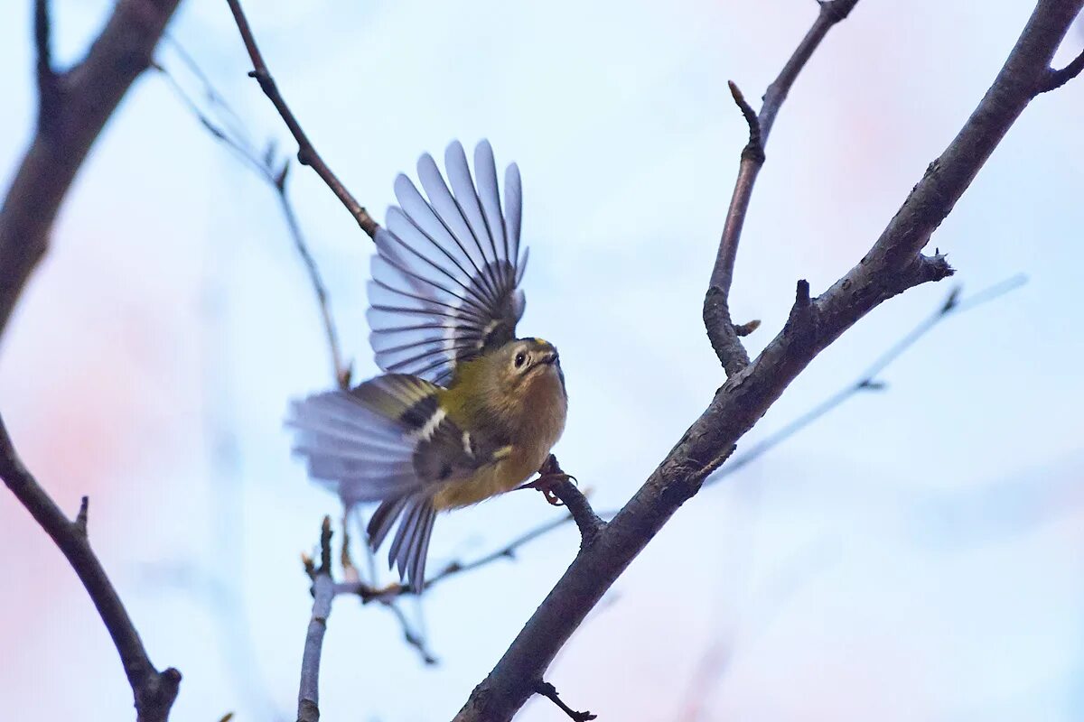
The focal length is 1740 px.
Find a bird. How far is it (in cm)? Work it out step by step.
Location: (440, 364)
Opposite edges: (401, 581), (482, 143)
Size in pixels = √((482 − 401)² + (581 − 143)²) = 445 px
Real size ≈ 9.0 cm
Depth = focal length × real size ÷ size in pixels = 1740 × 9.0 ÷ 445 = 35.2 cm
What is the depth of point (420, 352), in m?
0.371
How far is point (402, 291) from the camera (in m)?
0.356
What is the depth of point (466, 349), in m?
0.382
